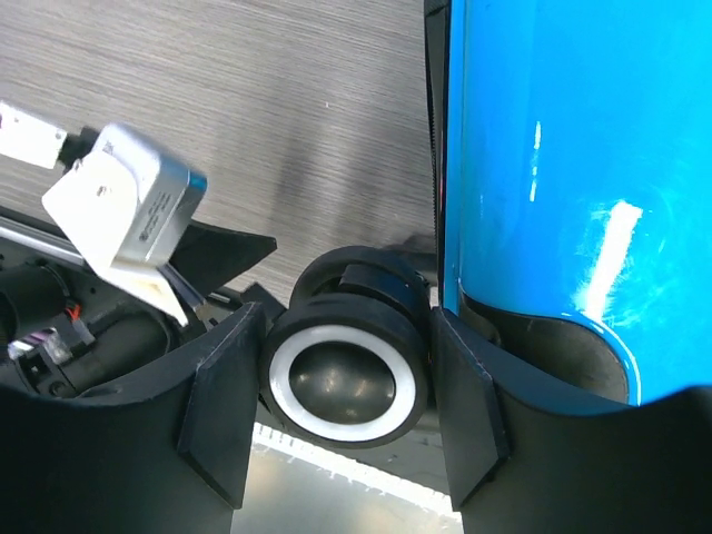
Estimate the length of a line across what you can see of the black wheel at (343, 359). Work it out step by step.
Physical span ~ 5.1 cm
Edge pixels: (343, 294), (343, 447)
Span in pixels = 447 - 294 = 153 px
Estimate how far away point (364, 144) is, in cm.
33.6
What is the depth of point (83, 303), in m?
0.415
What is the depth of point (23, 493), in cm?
4.3
